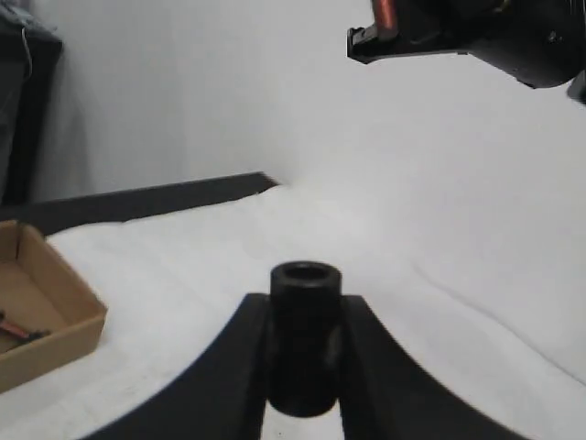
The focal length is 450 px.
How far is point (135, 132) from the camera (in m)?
1.03
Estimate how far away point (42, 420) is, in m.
0.33
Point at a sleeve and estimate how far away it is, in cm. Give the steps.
Pixel: (306, 339)
Opposite edges: (305, 417), (307, 261)
Apparent size = √((307 - 305)² + (417 - 261)²) = 156 px
Physical size ≈ 3.6 cm
Depth = focal length × physical size / apparent size = 450 × 3.6 / 156 = 10.4 cm
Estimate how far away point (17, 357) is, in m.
0.33
